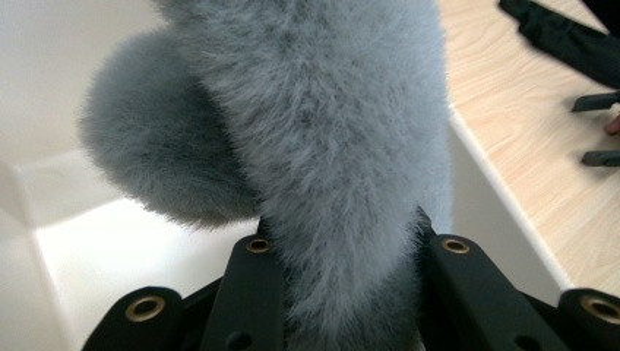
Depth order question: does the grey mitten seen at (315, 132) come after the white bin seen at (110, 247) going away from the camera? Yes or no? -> no
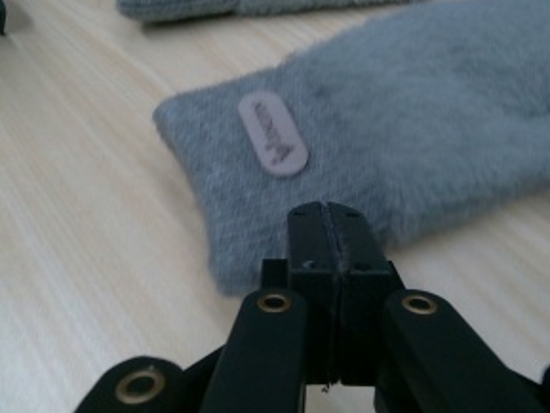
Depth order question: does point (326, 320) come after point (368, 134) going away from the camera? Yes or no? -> no
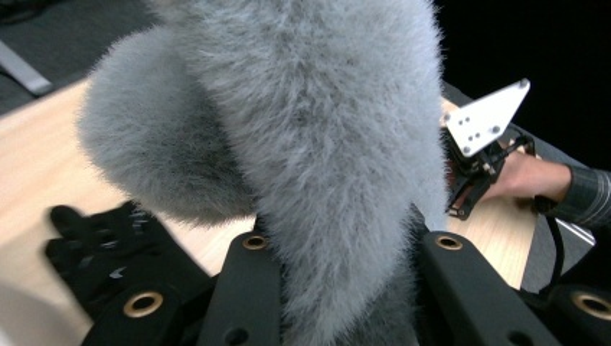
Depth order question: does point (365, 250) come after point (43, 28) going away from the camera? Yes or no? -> no
